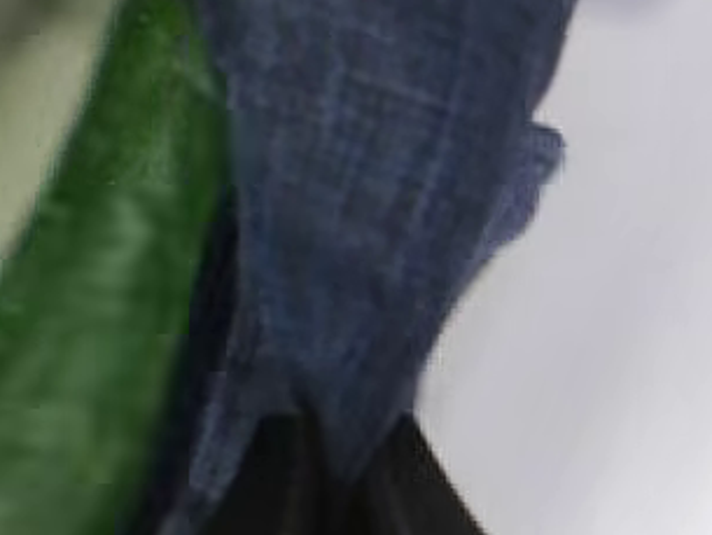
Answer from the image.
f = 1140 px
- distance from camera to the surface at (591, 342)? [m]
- 0.203 m
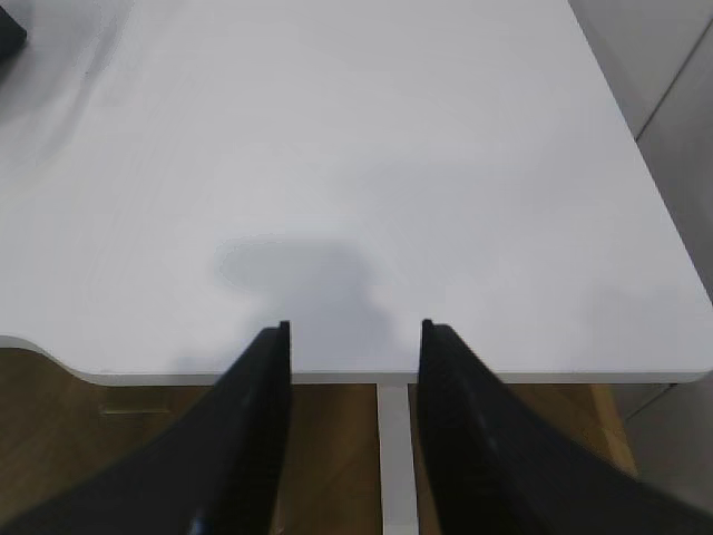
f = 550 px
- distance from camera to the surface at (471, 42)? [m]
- 0.546 m
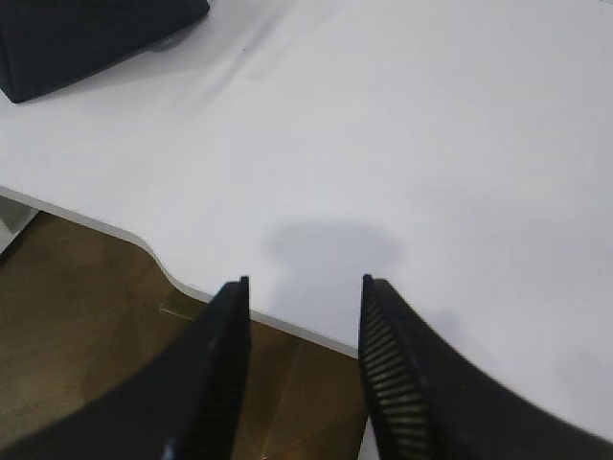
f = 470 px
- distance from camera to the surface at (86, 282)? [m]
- 1.220 m
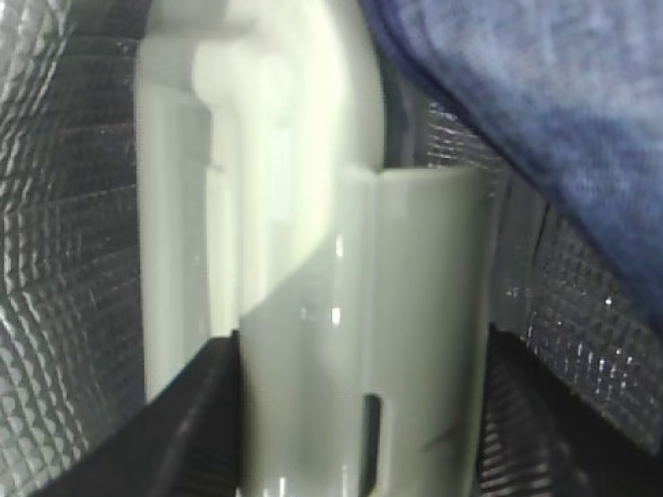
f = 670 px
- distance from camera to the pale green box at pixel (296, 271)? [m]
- 0.096 m
